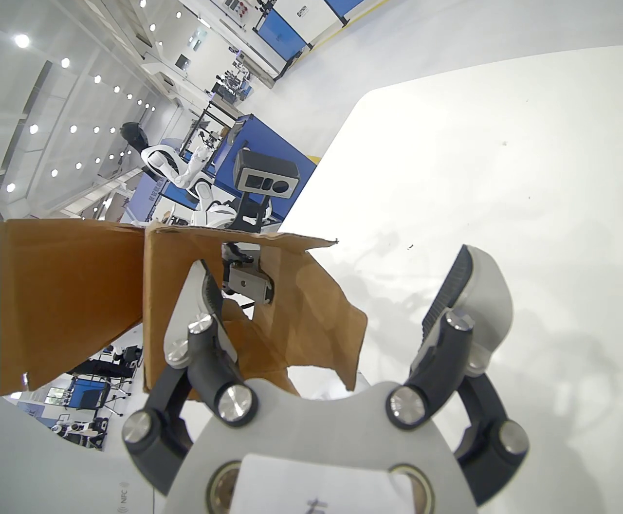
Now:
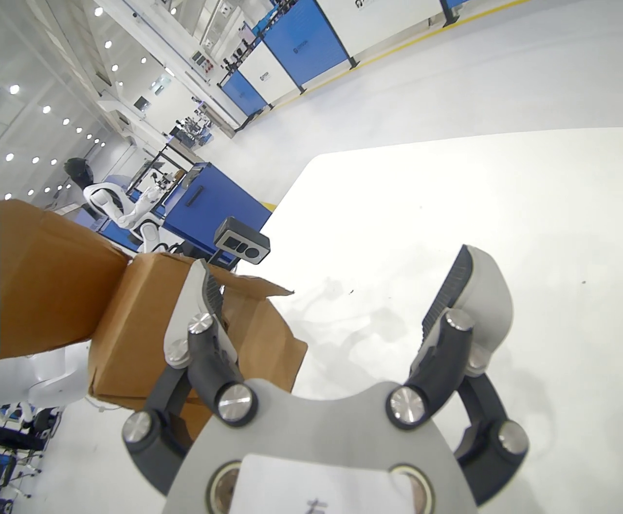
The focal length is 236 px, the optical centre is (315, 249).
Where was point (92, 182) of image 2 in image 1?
[147, 145]
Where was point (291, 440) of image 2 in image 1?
on the gripper
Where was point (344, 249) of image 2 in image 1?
[402, 198]
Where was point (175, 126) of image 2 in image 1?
[216, 82]
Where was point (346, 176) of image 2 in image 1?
[404, 112]
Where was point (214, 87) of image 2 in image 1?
[250, 32]
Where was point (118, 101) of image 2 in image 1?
[160, 63]
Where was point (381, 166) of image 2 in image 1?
[451, 93]
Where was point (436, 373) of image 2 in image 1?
on the gripper
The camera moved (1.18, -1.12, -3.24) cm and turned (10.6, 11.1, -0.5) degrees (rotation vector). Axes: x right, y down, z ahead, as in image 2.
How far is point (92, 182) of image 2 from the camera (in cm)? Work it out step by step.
Same point in image 1: (147, 145)
Lens distortion: too large to triangulate
Estimated depth ≈ 201.0 cm
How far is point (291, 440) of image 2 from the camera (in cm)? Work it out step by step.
Same point in image 1: it moves with the camera, so can't triangulate
Estimated depth ≈ 5.2 cm
